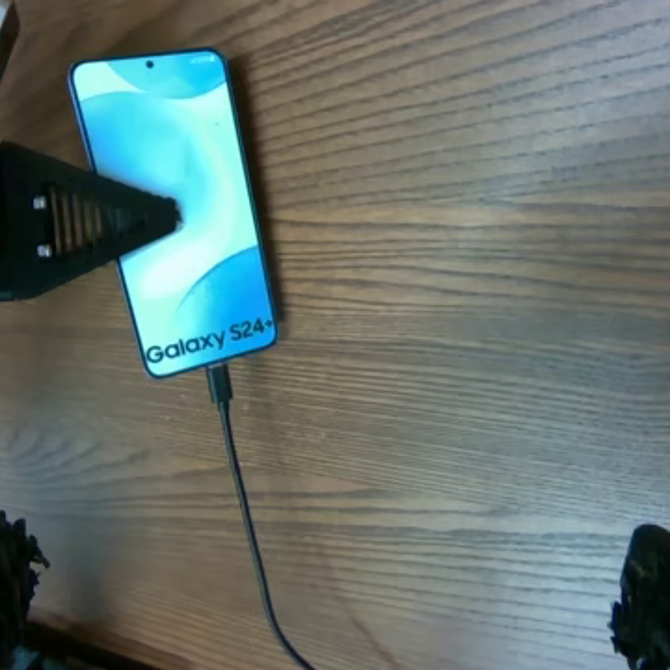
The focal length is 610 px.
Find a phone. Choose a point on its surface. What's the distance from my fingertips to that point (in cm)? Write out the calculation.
Where the fingertips would meet: at (332, 554), depth ~ 9.5 cm
Phone: at (155, 101), depth ~ 28.8 cm
Ahead = object depth - fingertip depth = 28.8 - 9.5 = 19.3 cm
Right of the fingertips ~ -8.5 cm
Down from the fingertips ~ -14.5 cm
Straight-line distance = sqrt(ahead**2 + right**2 + down**2) = sqrt(19.3**2 + (-8.5)**2 + (-14.5)**2) = 25.6 cm
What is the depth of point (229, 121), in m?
0.301
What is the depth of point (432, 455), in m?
0.333
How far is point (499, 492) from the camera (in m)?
0.322
